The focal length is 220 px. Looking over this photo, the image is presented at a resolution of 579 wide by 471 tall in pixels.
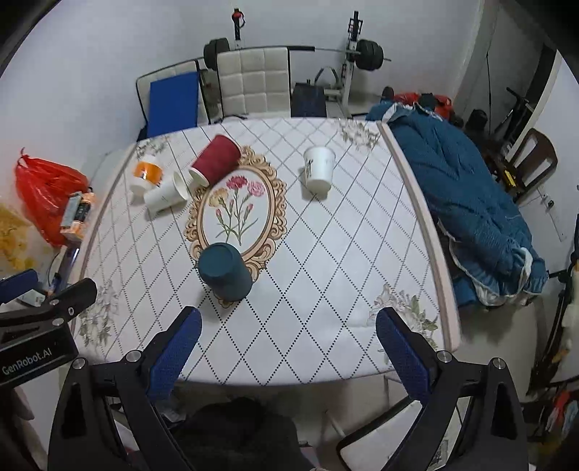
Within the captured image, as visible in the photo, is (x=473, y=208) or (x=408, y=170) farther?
(x=473, y=208)

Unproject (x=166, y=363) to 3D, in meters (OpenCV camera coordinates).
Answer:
(-0.051, 0.049, 0.074)

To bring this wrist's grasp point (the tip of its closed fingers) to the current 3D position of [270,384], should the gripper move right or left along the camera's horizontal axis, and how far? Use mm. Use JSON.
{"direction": "left", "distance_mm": 27}

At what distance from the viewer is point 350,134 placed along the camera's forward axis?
0.58 meters

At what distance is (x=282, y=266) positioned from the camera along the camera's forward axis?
400 millimetres

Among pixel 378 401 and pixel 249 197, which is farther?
pixel 378 401

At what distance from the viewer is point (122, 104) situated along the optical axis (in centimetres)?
75.9

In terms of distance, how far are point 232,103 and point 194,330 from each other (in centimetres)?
132.4

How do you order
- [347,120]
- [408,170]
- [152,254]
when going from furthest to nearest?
[347,120], [408,170], [152,254]

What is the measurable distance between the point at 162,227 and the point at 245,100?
3.328ft

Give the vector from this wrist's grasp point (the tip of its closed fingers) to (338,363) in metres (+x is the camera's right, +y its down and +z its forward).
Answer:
(0.081, 0.154, 0.191)

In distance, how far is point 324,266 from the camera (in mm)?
399

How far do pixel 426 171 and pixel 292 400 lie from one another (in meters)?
1.40

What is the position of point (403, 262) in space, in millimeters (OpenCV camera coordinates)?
(231, 32, 401)

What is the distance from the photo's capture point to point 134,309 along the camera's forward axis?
355 mm

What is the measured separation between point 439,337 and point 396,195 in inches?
13.02

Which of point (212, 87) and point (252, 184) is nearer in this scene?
point (252, 184)

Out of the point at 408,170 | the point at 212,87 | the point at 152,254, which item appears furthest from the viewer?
the point at 212,87

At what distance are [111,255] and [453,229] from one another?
1350 millimetres

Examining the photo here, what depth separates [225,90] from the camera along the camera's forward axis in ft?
3.27

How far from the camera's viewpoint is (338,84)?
5.926 feet

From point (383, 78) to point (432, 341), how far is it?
2.57m

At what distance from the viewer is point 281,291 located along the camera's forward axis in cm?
37.9

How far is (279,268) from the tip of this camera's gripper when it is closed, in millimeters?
270

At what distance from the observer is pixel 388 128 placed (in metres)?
0.60

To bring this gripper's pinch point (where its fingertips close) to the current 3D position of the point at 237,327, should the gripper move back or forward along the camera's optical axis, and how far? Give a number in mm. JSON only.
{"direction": "forward", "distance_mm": 221}

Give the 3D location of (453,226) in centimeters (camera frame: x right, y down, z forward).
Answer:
(83.4, -10.0, 89.5)
